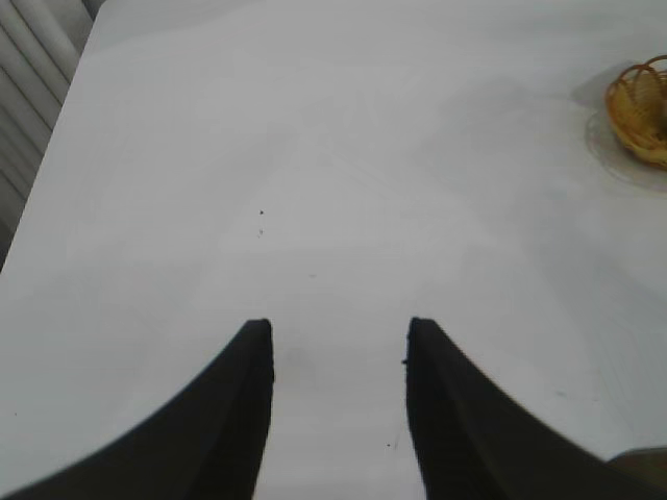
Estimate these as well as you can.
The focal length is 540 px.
closest to cam between the spot at pixel <415, 468> and the spot at pixel <355, 292>?
spot at pixel <415, 468>
Could you estimate how far the spot at pixel <418, 338> is from the camera in mm? Leave out the unit.
111
How far is the spot at pixel <287, 131> located from the spot at pixel <418, 338> in mm? Leave out the unit.
419
I need the actual distance from the spot at pixel <28, 472> to the spot at pixel <355, 292>, not the on-screen one. Answer in mm. Leave out the unit.
242
What is the distance between the spot at pixel <469, 199> and the spot at pixel <415, 468>, measured point to point in mm? Leave out the unit.
213
I want the one farther from the camera, the spot at pixel <287, 131> or the spot at pixel <469, 199>.
spot at pixel <287, 131>
Need the closer of the spot at pixel <47, 185> and the spot at pixel <28, 472> to the camera.
spot at pixel <28, 472>
